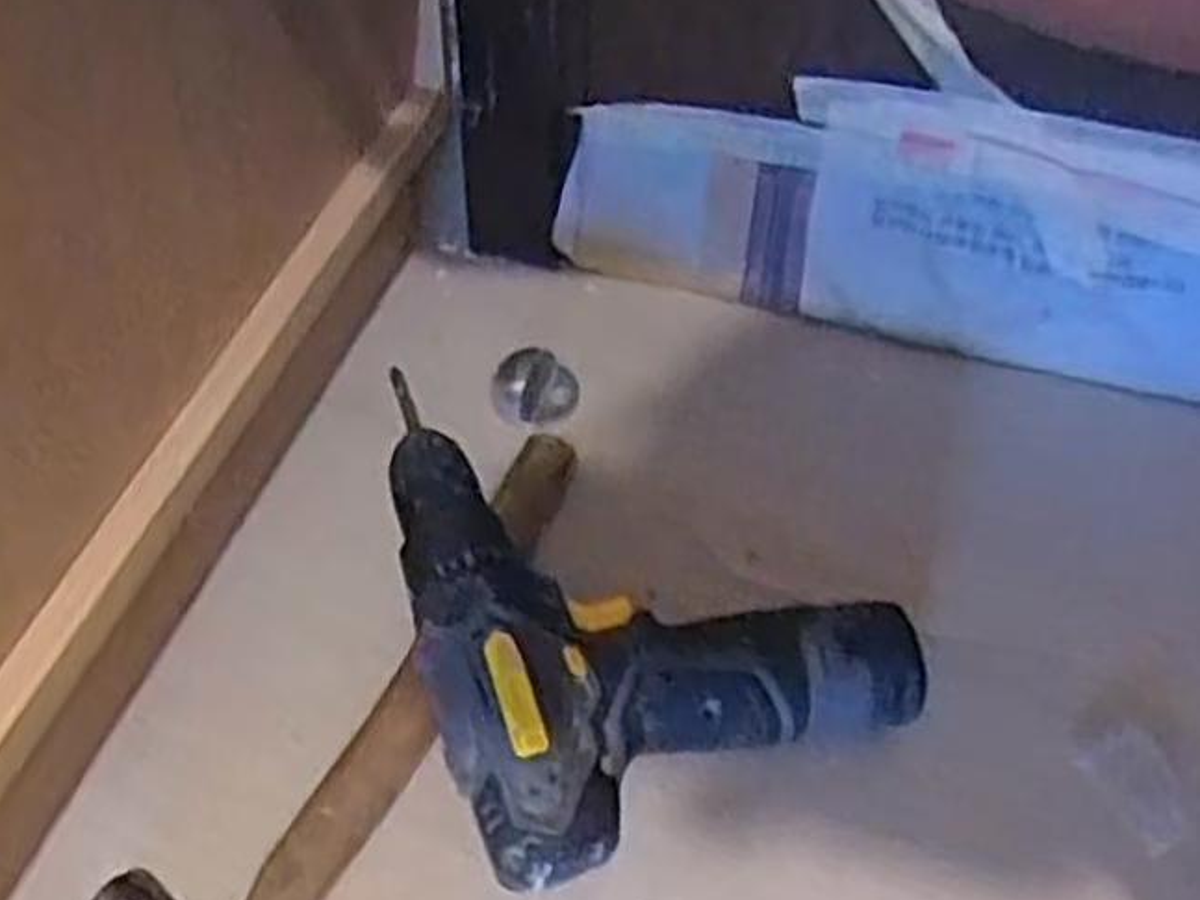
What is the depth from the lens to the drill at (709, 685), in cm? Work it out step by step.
Edges: (413, 648), (922, 648)
Actual span across the line of sight: about 21.5 cm
Span in pixels = 922 - 413 = 509 px
Focal length: about 1380 px
Depth = focal length * actual span / span in pixels = 1380 * 21.5 / 509 = 58.3 cm
